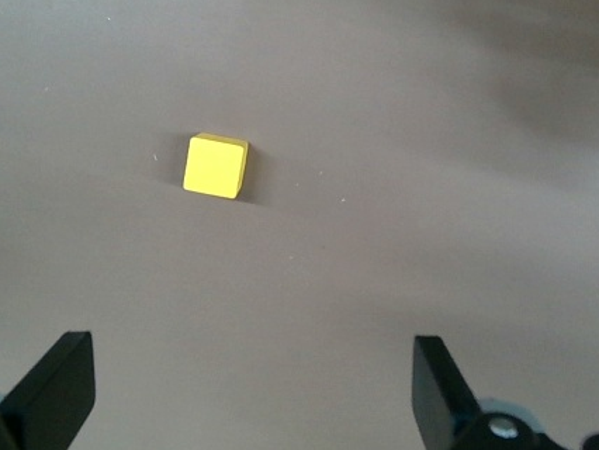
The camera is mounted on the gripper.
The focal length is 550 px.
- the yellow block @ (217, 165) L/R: Left.
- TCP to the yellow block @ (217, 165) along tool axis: 33.9 cm.
